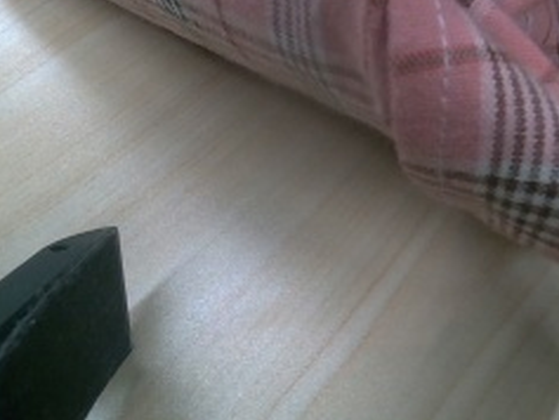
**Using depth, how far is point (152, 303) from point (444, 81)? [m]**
Estimated: 0.074 m.

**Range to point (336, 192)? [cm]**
Approximately 12.1 cm.

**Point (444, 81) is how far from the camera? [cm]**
Roughly 7.0 cm from the viewpoint.

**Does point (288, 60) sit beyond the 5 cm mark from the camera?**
yes

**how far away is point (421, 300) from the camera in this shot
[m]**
Roughly 0.110 m from the viewpoint.

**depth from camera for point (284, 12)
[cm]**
Close to 9.0 cm.

